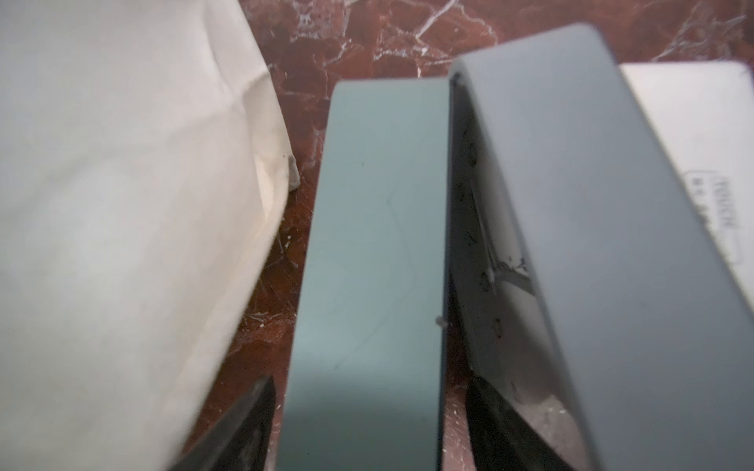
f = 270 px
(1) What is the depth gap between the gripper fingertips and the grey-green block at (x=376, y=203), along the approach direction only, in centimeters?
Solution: I'd say 1.7 centimeters.
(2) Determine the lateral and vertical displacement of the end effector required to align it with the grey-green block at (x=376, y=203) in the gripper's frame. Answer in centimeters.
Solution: The gripper should go 0.2 centimeters right and 5.9 centimeters up.
